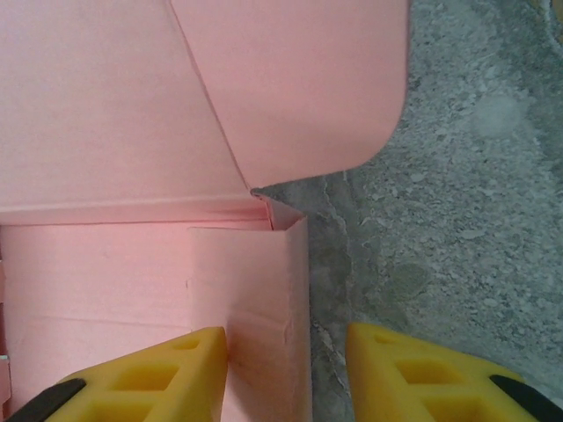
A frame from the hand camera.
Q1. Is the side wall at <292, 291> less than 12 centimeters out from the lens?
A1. Yes.

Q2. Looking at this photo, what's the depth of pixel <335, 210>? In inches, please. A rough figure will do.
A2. 5 inches.

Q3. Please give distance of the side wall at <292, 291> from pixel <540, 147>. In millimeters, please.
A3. 79 millimeters.

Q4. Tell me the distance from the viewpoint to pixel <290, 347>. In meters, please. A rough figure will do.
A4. 0.08 meters.

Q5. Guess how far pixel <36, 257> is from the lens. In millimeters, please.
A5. 155 millimeters.

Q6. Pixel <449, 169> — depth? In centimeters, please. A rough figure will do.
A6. 10 centimeters.

